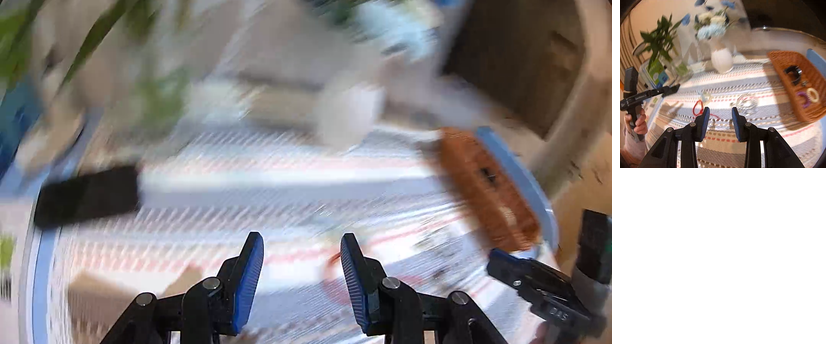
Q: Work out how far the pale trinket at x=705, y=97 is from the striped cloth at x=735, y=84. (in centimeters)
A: 12.2
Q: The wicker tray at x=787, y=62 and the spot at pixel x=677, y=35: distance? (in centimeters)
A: 61.9
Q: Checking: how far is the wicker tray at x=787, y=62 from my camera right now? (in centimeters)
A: 24.1
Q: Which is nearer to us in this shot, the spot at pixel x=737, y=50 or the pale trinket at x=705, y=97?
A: pale trinket at x=705, y=97
